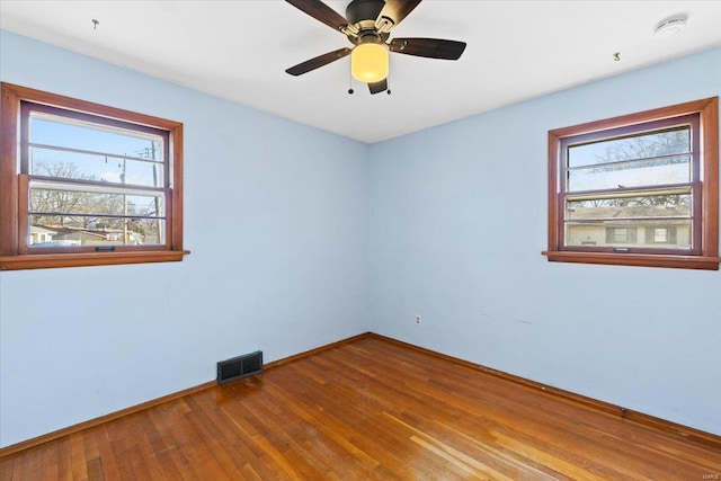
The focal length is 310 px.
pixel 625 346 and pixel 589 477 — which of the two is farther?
pixel 625 346

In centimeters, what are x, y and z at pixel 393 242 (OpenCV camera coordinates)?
(43, 3, 403)

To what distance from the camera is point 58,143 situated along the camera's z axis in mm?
2219

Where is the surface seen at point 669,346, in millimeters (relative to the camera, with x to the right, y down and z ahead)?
(2206, 756, 2246)

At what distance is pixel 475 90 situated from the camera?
2717 mm

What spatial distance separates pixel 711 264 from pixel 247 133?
12.4 feet

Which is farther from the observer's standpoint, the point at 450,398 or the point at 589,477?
the point at 450,398

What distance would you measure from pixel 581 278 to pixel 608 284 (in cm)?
18

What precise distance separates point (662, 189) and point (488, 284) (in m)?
1.51

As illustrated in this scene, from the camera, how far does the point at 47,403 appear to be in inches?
82.5

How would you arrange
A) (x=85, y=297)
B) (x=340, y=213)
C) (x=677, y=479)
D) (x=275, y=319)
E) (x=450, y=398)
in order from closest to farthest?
1. (x=677, y=479)
2. (x=85, y=297)
3. (x=450, y=398)
4. (x=275, y=319)
5. (x=340, y=213)

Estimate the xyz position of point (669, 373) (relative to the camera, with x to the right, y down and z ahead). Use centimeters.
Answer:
(221, 95, 225)

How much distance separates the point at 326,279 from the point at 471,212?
1.83 meters

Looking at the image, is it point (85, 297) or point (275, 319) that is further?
point (275, 319)

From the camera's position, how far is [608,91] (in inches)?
98.0

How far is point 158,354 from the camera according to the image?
8.34 ft

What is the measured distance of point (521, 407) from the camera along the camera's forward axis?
2.51m

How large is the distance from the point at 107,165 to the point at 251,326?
5.94 ft

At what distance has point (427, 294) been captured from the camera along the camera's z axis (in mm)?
3670

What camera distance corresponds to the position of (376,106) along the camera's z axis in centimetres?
305

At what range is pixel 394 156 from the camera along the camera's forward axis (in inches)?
158

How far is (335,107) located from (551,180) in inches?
82.8

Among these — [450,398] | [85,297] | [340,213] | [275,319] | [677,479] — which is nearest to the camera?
[677,479]
